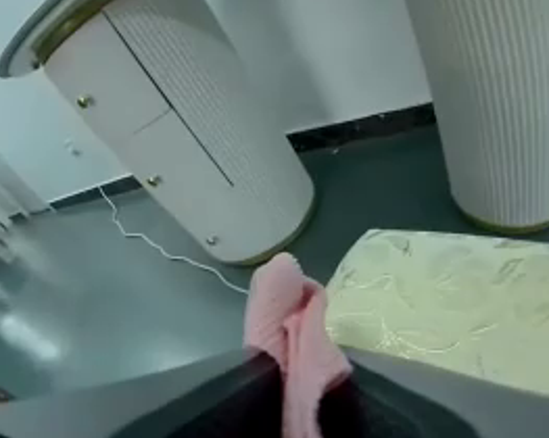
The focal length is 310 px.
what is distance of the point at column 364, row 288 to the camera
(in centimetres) Around 18.4 cm.
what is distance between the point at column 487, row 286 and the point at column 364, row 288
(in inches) 2.8 in
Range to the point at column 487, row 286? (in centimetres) About 14.2 cm.
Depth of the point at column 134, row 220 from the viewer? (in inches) That's 60.3 in.
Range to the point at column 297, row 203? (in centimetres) It's 86.8 cm away.
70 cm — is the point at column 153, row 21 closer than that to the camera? Yes
